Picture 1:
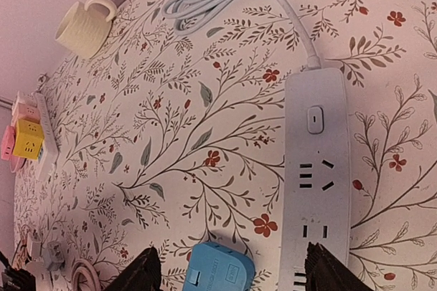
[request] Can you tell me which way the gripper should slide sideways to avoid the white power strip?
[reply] left
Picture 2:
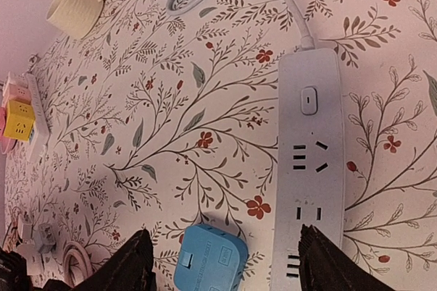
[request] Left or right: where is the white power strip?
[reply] right
